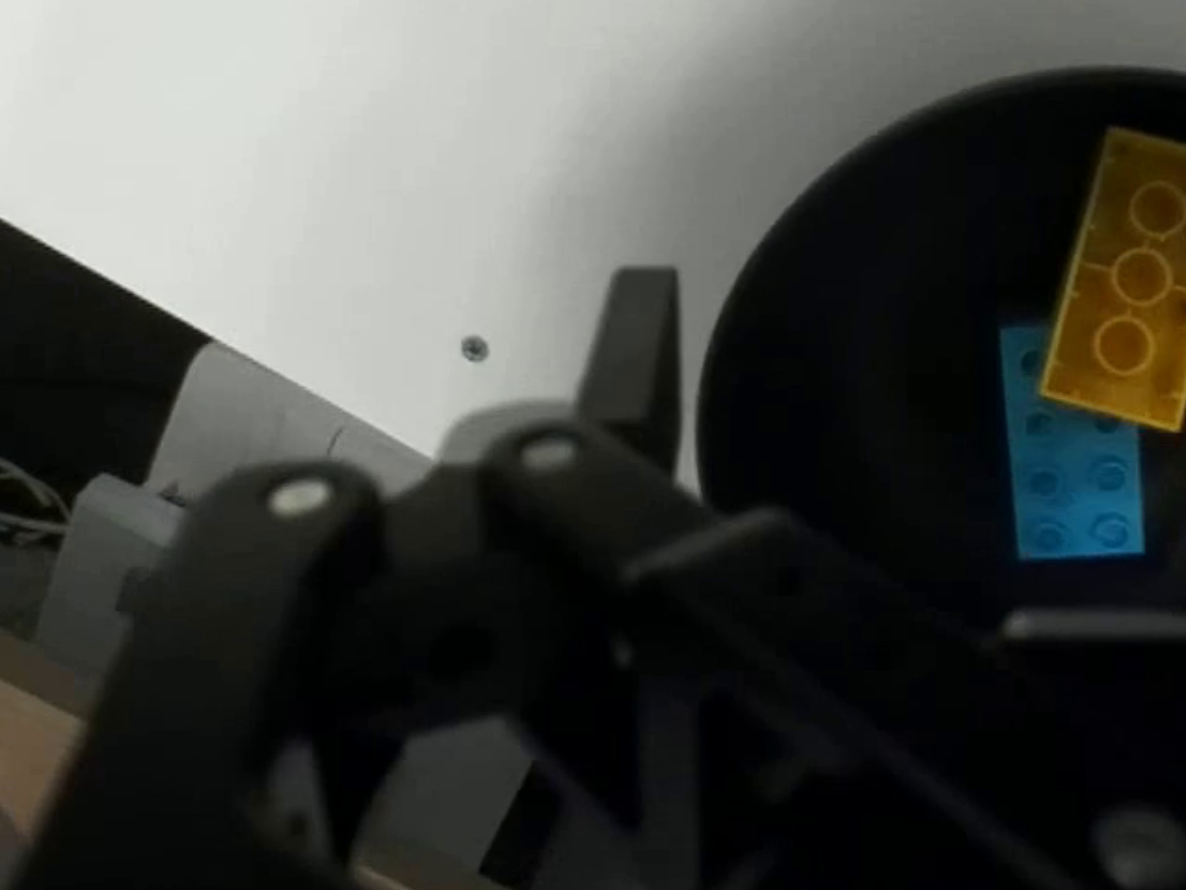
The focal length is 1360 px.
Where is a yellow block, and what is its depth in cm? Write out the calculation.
Pixel: (1142, 277)
Opposite edges: (1107, 415), (1175, 141)
Span in pixels = √((1175 - 1107)² + (415 - 141)²) = 282 px
Actual span ≈ 6.2 cm
Depth = focal length · actual span / span in pixels = 1360 · 6.2 / 282 = 29.9 cm
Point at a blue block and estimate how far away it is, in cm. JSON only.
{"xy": [1077, 482], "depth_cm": 34.0}
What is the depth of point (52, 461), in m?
1.371
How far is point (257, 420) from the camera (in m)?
1.107
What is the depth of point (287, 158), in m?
0.362
